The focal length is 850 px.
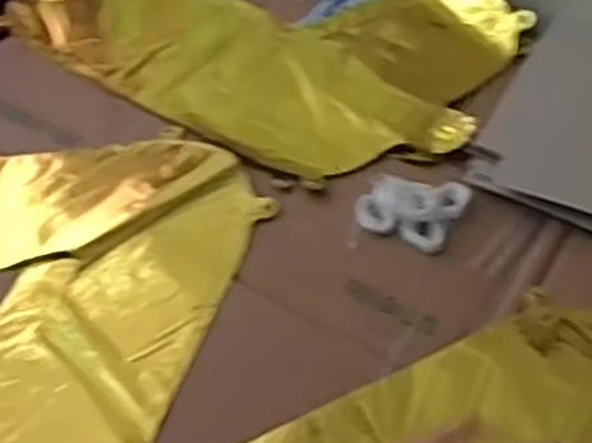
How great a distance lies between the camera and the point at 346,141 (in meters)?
0.619

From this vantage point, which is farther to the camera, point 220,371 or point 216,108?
point 216,108

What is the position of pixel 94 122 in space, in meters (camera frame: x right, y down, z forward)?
(-0.157, -0.077, 0.667)

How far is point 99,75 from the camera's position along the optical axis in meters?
0.688

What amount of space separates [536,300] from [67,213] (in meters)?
0.325

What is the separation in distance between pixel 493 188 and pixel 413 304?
0.102 m

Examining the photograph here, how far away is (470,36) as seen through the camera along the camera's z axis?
2.202ft

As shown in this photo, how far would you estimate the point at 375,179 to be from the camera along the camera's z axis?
598mm

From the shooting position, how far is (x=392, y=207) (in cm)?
57.4

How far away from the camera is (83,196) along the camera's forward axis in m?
0.612

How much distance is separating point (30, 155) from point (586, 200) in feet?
1.398

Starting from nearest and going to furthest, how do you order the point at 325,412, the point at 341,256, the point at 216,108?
the point at 325,412 → the point at 341,256 → the point at 216,108

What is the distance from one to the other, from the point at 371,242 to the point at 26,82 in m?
0.316

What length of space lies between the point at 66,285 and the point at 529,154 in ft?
1.188

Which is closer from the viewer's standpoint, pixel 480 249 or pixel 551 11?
pixel 480 249

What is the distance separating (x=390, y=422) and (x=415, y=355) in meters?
0.052

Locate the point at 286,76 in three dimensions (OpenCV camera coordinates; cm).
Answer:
(-0.8, -11.3, 66.4)

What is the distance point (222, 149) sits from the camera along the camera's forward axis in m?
0.624

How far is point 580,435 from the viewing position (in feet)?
1.568

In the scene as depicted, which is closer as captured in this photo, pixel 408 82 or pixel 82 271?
pixel 82 271

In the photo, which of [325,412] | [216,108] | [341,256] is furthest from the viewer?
[216,108]

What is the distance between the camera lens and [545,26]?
676 mm

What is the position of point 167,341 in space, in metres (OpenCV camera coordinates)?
(-0.080, 0.074, 0.532)
